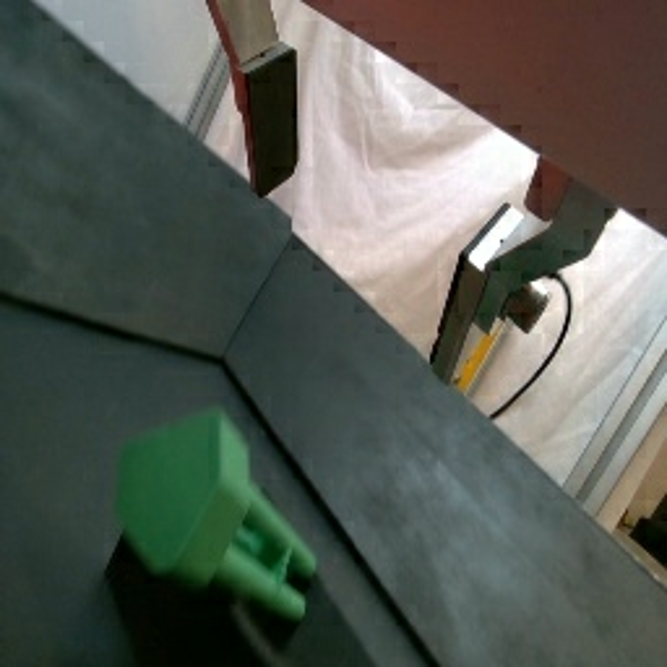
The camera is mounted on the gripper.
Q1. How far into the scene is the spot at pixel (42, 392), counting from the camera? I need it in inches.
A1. 11.1 inches, roughly.

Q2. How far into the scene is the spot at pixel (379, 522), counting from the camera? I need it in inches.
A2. 15.6 inches, roughly.

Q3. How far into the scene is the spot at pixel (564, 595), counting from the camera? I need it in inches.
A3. 14.3 inches, roughly.

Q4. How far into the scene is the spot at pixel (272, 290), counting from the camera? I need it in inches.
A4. 22.7 inches, roughly.

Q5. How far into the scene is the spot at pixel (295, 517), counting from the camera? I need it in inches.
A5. 14.8 inches, roughly.

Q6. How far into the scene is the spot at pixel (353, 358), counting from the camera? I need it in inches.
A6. 20.2 inches, roughly.

